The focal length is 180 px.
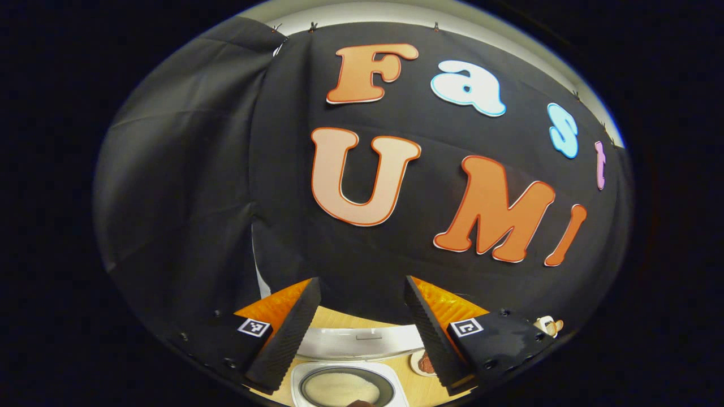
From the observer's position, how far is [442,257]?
1.518 feet

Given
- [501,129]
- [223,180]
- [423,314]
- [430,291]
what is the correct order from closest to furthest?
1. [423,314]
2. [430,291]
3. [501,129]
4. [223,180]

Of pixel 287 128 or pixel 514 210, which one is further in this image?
pixel 287 128

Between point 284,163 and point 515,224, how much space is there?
803mm

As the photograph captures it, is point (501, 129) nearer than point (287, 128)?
Yes

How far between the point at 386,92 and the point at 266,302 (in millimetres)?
607

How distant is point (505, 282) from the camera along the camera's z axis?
41.7cm

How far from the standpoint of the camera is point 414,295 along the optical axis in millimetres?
117

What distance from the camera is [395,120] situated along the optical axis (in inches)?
18.13

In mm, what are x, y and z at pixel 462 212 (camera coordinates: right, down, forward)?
(258, 17, 422)

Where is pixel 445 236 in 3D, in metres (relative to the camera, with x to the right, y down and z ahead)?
(0.221, 0.089, 0.448)

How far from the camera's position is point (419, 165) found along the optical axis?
0.457 metres

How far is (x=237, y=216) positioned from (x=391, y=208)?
2.012ft

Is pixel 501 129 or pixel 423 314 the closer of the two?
pixel 423 314

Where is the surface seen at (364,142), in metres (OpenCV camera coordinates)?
(0.003, -0.219, 0.507)

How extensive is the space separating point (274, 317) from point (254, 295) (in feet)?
3.442

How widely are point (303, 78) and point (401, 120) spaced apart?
45.1 cm

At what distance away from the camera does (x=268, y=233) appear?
73.8 cm

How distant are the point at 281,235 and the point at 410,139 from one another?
26.54 inches

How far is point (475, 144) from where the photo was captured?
0.388 meters

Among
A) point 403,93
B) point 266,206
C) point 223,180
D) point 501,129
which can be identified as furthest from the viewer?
point 266,206

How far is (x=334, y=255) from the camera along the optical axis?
0.614 m

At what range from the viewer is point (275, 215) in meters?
0.707
